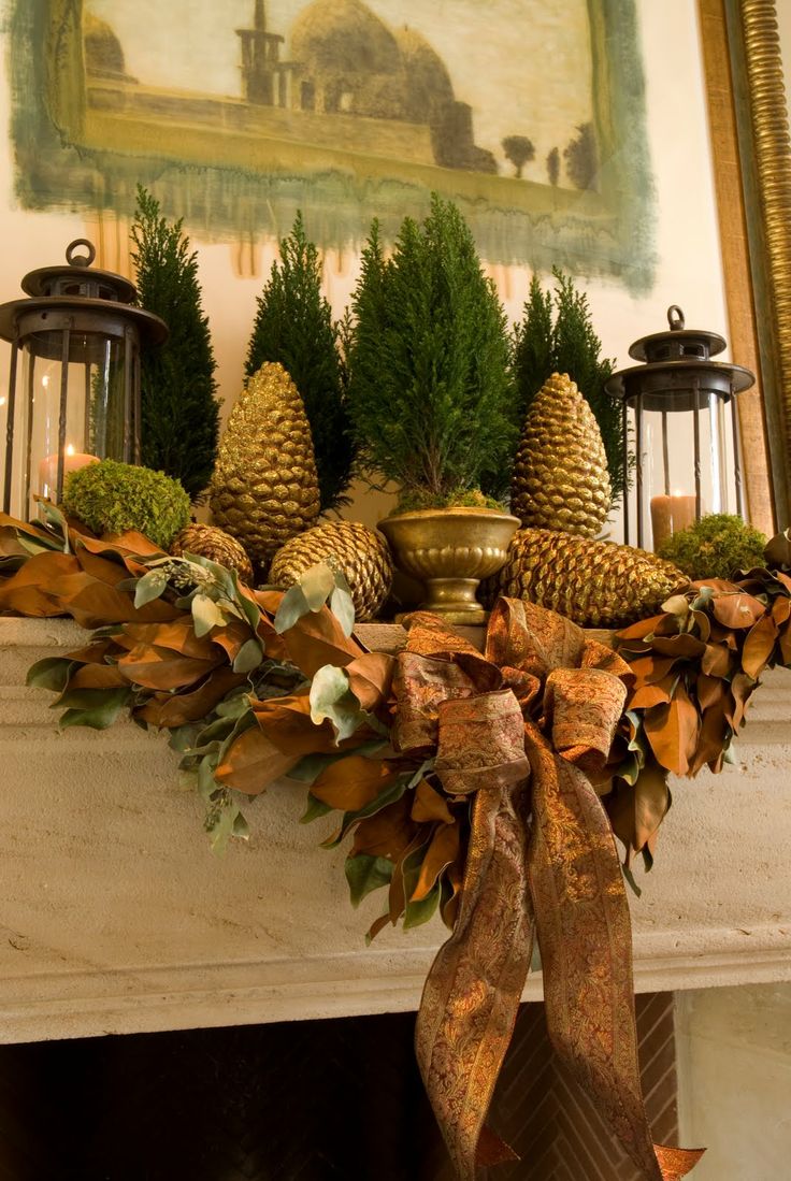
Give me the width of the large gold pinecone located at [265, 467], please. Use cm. The large gold pinecone located at [265, 467] measures 13.0 centimetres across.
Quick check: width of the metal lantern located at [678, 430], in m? The physical width of the metal lantern located at [678, 430] comes out to 0.161 metres.
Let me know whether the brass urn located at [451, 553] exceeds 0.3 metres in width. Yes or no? no
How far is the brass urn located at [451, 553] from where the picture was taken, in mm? The range from the camera to the brass urn located at [451, 553] is 1956 millimetres.
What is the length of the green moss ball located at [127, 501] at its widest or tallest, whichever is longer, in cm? The true length of the green moss ball located at [127, 501], not its pixel size, is 15.1 centimetres.
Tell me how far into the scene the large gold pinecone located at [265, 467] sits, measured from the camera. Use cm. Measured from the camera, the large gold pinecone located at [265, 467] is 203.4 centimetres away.
